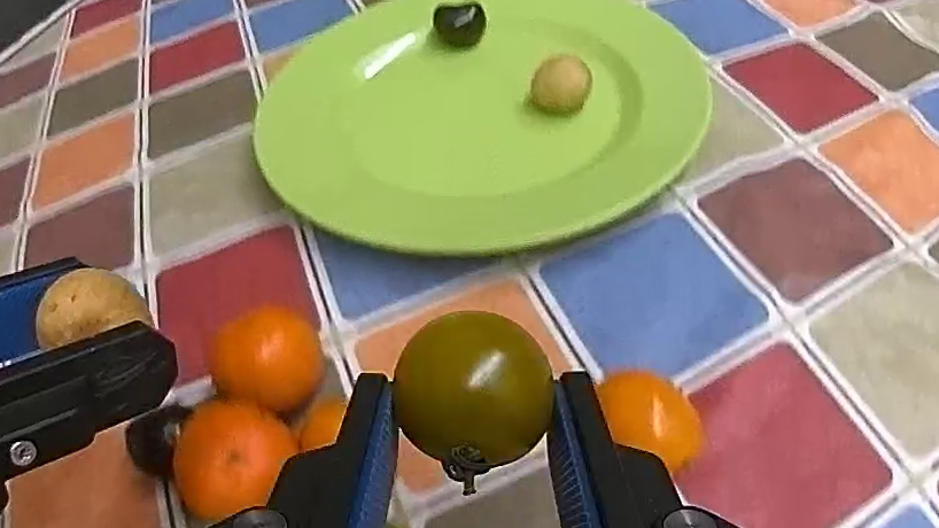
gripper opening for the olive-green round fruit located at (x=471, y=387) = 2.8 cm
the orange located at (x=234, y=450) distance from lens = 19.1 cm
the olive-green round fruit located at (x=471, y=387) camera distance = 11.0 cm
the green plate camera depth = 33.5 cm
